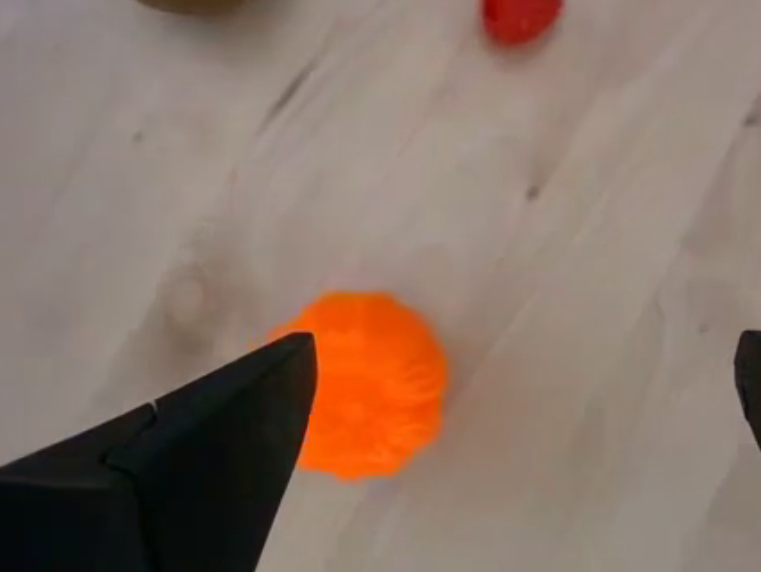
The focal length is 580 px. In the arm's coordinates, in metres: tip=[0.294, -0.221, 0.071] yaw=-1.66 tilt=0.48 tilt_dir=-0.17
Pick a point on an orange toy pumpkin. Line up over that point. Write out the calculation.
Orange toy pumpkin: pixel (383, 365)
Where the gripper would land: (481, 346)
Offset right in the picture: about -0.028 m
Offset up in the picture: about -0.003 m
Picture right, in the arm's axes = (cos(yaw), sin(yaw)) = (cos(-1.66), sin(-1.66)) = (-0.089, -0.996)
Picture up, in the arm's axes = (-sin(yaw), cos(yaw)) = (0.996, -0.089)
Move = offset right * picture right + offset up * picture up = -0.028 * (-0.089, -0.996) + (-0.003) * (0.996, -0.089) = (0.000, 0.028) m
Goal = tip + move = (0.294, -0.221) + (0.000, 0.028) = (0.294, -0.193) m
Length of the move = sqrt(0.000^2 + 0.028^2) = 0.028 m
Lined up before the move (within 0.02 m)? 0.028 >= 0.02, so no
